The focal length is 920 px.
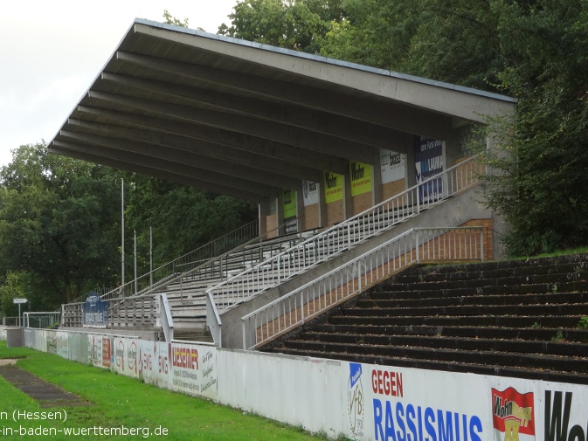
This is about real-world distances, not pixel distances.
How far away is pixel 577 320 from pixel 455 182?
506 inches

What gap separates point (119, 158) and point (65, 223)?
29867 millimetres

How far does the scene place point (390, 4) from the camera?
108 feet

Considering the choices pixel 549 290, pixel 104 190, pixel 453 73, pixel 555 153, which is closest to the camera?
pixel 549 290

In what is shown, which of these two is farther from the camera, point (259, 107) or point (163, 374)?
point (259, 107)

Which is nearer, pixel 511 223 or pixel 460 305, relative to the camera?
pixel 460 305

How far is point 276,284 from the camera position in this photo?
1017 inches

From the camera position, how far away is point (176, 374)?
2176 cm

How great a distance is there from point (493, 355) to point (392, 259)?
911 cm

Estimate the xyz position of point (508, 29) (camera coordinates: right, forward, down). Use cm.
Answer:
(583, 2530, -522)

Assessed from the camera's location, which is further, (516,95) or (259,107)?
(259,107)

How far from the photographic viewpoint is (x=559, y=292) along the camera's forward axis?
56.7 feet

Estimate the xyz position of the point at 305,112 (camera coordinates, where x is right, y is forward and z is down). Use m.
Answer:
(0.39, 31.88, -3.74)

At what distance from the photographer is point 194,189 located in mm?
53305

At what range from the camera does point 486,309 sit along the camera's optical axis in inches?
730

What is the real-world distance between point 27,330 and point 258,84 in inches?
1223

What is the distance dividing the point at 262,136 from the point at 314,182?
22.7 feet

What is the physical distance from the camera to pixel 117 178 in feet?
243

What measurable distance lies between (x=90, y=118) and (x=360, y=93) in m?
13.8

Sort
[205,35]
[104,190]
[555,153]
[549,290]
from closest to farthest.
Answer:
[549,290], [555,153], [205,35], [104,190]

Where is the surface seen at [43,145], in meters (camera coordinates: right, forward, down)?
(-21.13, 77.23, -6.33)

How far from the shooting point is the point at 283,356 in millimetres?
15438

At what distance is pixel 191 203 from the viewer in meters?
51.7
